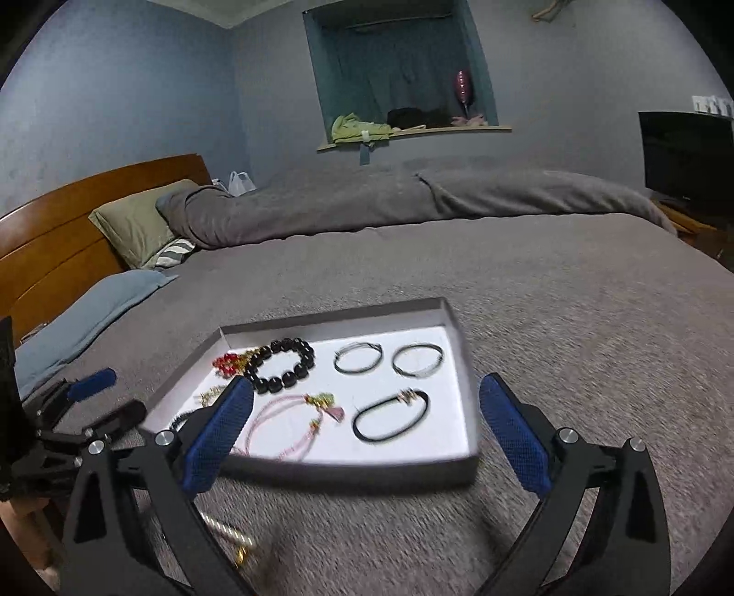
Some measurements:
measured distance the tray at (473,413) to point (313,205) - 0.795 m
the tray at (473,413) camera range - 0.164 m
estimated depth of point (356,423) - 0.203 m
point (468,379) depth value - 0.188 m
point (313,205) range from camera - 0.831 m
